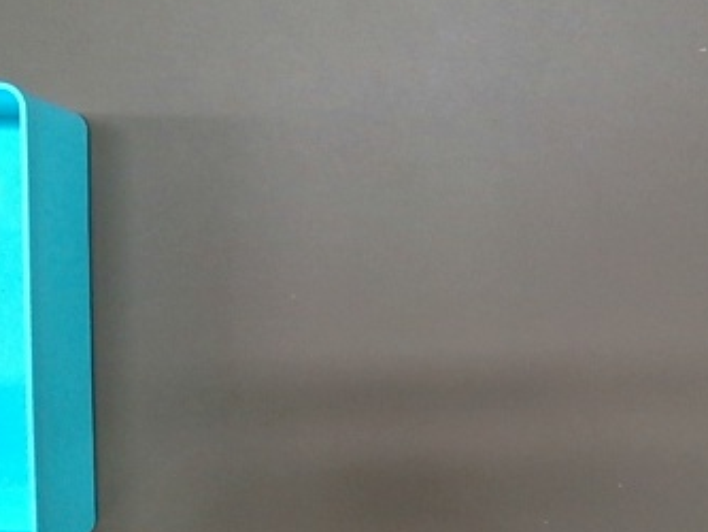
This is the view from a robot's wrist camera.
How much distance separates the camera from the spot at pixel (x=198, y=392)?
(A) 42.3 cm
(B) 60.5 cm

B

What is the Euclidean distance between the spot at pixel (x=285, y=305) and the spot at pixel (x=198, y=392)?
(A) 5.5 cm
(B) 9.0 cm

B

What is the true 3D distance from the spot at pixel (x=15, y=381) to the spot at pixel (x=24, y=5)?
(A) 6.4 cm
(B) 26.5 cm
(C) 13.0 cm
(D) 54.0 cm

B

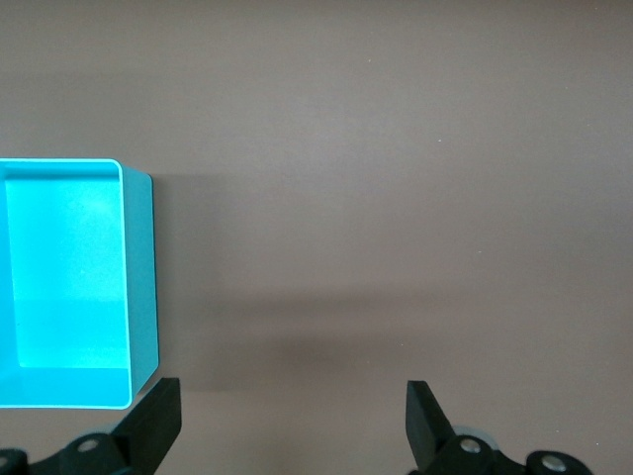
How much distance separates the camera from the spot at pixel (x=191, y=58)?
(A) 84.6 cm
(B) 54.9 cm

B

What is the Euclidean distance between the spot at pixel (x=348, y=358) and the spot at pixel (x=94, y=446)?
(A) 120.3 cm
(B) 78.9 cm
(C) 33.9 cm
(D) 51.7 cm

D

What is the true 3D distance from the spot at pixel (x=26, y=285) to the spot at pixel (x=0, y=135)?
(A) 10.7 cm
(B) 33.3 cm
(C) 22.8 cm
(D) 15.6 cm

C

